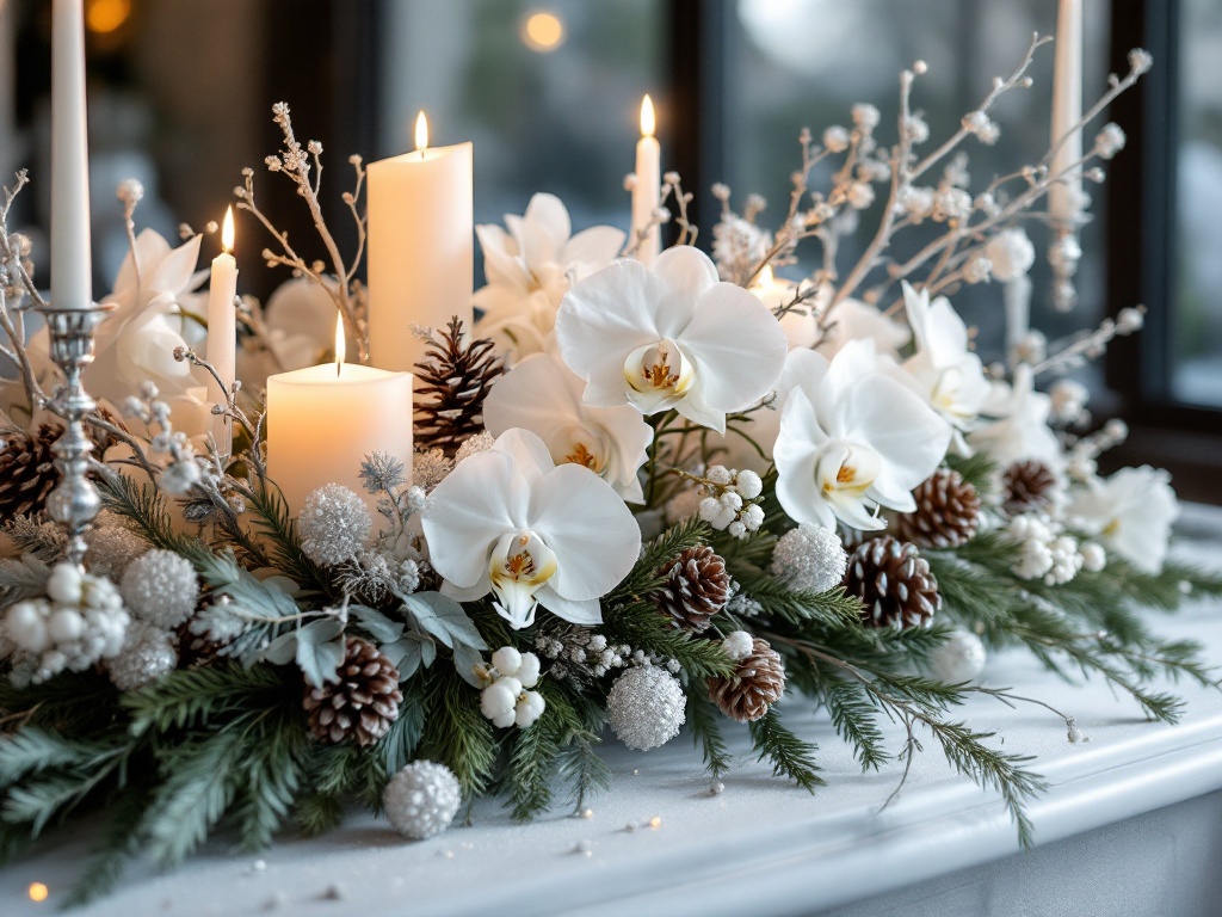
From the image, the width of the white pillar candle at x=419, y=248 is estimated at 3 in.
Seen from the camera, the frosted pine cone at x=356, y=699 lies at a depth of 40 in.
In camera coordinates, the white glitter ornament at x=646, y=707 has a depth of 43 in.
